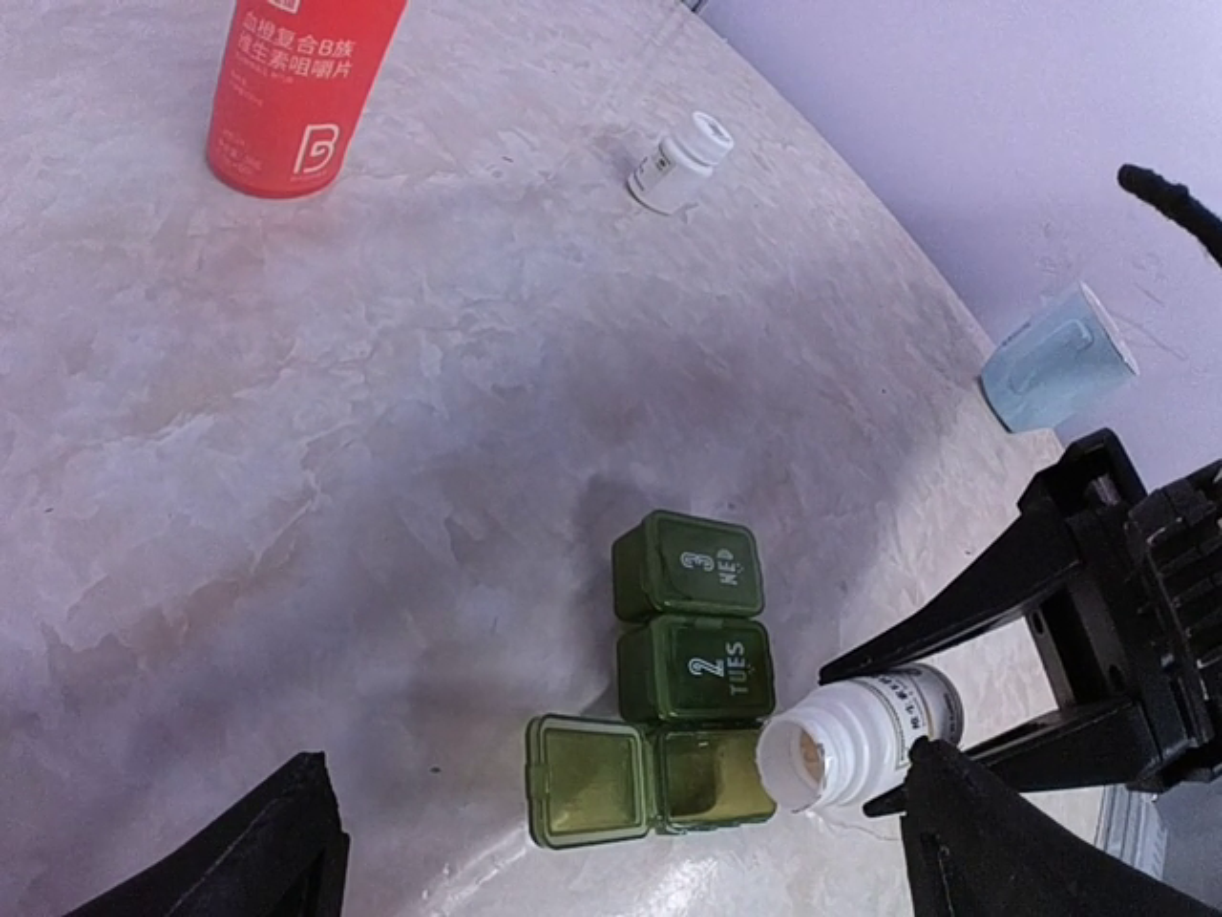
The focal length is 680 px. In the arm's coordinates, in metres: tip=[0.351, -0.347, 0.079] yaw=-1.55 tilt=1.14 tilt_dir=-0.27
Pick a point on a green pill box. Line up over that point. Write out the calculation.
Green pill box: pixel (680, 564)
Going straight down, the gripper lands at: (525, 809)
Error right in the image ≈ 0.045 m
Error up in the image ≈ 0.067 m
Image right, in the arm's axes = (cos(yaw), sin(yaw)) = (cos(-1.55), sin(-1.55)) = (0.021, -1.000)
Image up, in the arm's axes = (-sin(yaw), cos(yaw)) = (1.000, 0.021)
Move = error right × image right + error up × image up = 0.045 × (0.021, -1.000) + 0.067 × (1.000, 0.021) = (0.068, -0.044) m
Goal = tip + move = (0.351, -0.347) + (0.068, -0.044) = (0.419, -0.391) m
Distance to move = √(0.068² + (-0.044)²) = 0.081 m
Lined up to begin with (within 0.02 m)? 0.081 ≥ 0.02, so no
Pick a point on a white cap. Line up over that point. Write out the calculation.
White cap: pixel (707, 142)
Going straight down, the gripper lands at: (525, 809)
Error right in the image ≈ 0.065 m
Error up in the image ≈ 0.272 m
Image right, in the arm's axes = (cos(yaw), sin(yaw)) = (cos(-1.55), sin(-1.55)) = (0.021, -1.000)
Image up, in the arm's axes = (-sin(yaw), cos(yaw)) = (1.000, 0.021)
Move = error right × image right + error up × image up = 0.065 × (0.021, -1.000) + 0.272 × (1.000, 0.021) = (0.273, -0.059) m
Goal = tip + move = (0.351, -0.347) + (0.273, -0.059) = (0.624, -0.406) m
Distance to move = √(0.273² + (-0.059)²) = 0.279 m
Lined up to begin with (within 0.02 m)? 0.279 ≥ 0.02, so no
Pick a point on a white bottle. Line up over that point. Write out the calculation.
White bottle: pixel (673, 172)
Going straight down, the gripper lands at: (525, 809)
Error right in the image ≈ 0.060 m
Error up in the image ≈ 0.270 m
Image right, in the arm's axes = (cos(yaw), sin(yaw)) = (cos(-1.55), sin(-1.55)) = (0.021, -1.000)
Image up, in the arm's axes = (-sin(yaw), cos(yaw)) = (1.000, 0.021)
Move = error right × image right + error up × image up = 0.060 × (0.021, -1.000) + 0.270 × (1.000, 0.021) = (0.271, -0.054) m
Goal = tip + move = (0.351, -0.347) + (0.271, -0.054) = (0.622, -0.401) m
Distance to move = √(0.271² + (-0.054)²) = 0.276 m
Lined up to begin with (within 0.02 m)? 0.276 ≥ 0.02, so no
